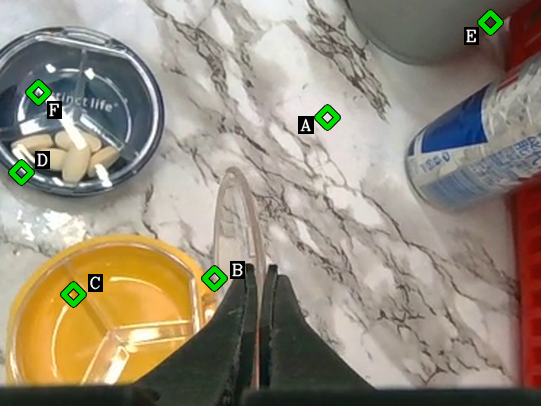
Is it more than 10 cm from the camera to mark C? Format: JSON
{"estimate": true}
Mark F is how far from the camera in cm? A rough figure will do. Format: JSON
{"estimate_cm": 24}
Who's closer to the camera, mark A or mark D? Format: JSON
{"estimate": "mark D"}
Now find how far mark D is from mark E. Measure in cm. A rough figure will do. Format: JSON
{"estimate_cm": 24}
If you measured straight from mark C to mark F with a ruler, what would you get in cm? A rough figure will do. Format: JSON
{"estimate_cm": 9}
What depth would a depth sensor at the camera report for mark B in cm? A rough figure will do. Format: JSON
{"estimate_cm": 26}
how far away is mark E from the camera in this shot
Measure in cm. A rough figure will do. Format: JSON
{"estimate_cm": 29}
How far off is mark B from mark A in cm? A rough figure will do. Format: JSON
{"estimate_cm": 11}
